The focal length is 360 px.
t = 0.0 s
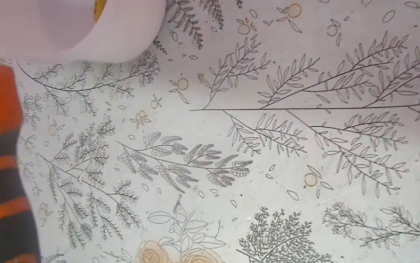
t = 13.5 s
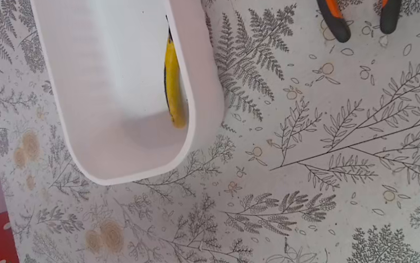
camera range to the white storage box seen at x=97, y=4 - 0.382m.
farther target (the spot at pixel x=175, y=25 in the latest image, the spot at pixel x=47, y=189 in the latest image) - The spot at pixel x=47, y=189 in the latest image.
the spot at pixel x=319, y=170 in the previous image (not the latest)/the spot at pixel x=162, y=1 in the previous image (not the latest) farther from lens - The spot at pixel x=162, y=1 in the previous image (not the latest).
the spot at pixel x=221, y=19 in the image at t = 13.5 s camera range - 0.317m.
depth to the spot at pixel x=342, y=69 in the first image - 0.209m.
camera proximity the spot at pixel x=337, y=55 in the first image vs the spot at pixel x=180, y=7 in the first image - The spot at pixel x=337, y=55 in the first image.
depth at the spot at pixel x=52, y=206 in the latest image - 0.518m.
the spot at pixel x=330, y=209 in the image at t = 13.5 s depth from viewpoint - 0.284m.
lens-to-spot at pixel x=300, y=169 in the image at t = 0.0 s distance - 0.218m.
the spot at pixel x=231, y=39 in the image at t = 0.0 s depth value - 0.242m.
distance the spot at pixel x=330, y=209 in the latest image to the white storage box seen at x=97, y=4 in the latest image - 0.301m.
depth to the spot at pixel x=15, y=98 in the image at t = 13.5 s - 0.535m.
